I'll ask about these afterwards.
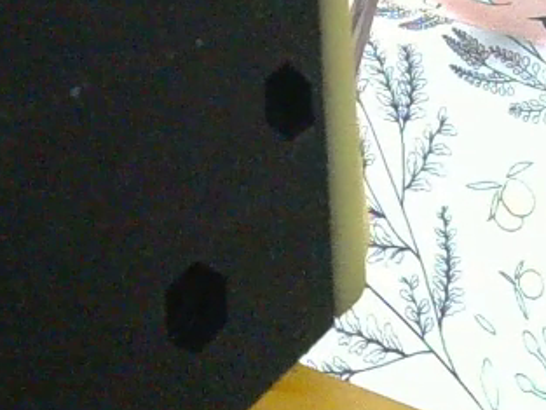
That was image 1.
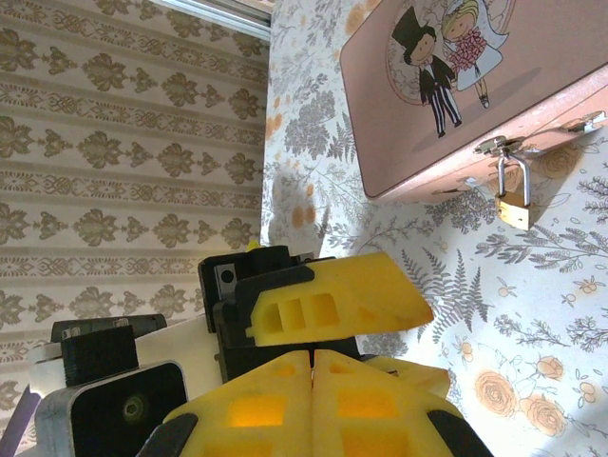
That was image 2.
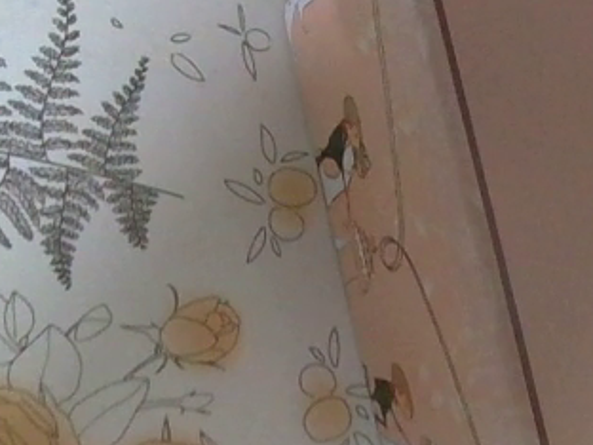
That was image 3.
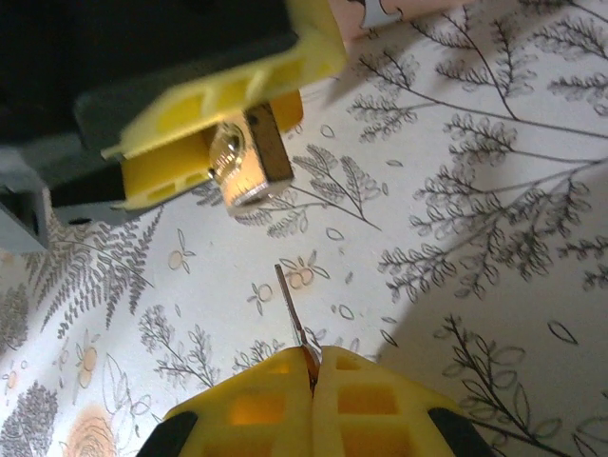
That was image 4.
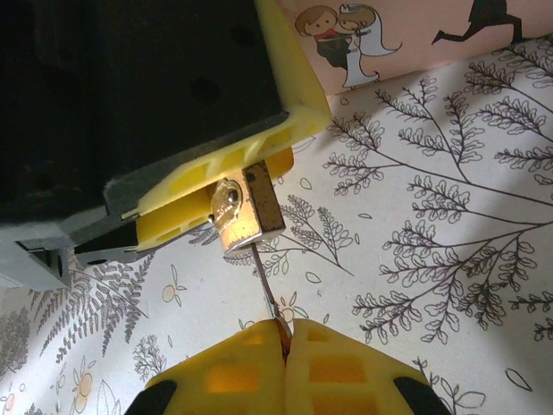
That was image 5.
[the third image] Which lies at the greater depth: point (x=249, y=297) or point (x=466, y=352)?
point (x=249, y=297)
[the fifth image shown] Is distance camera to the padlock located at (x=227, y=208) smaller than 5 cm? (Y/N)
N
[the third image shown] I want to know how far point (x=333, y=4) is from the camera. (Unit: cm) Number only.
16.2
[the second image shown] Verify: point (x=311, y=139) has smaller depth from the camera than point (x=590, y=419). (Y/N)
N
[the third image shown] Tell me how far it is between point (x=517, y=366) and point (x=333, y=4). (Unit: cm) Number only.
9.0
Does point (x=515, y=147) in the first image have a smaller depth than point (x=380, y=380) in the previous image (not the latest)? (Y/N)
N
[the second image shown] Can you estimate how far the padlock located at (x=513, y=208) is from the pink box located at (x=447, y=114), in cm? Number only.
9.3
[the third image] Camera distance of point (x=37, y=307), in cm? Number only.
18.2
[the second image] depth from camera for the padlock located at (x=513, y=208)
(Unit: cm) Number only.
29.4
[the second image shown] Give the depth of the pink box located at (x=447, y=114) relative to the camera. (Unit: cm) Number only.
27.7
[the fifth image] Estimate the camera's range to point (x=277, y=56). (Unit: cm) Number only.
7.2
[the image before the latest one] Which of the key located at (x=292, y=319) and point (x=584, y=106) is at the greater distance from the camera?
key located at (x=292, y=319)
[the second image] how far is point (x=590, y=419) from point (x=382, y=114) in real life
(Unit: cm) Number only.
28.4
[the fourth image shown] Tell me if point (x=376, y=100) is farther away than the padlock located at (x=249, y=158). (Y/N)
Y
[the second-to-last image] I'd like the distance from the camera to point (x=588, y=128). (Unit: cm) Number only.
8.3
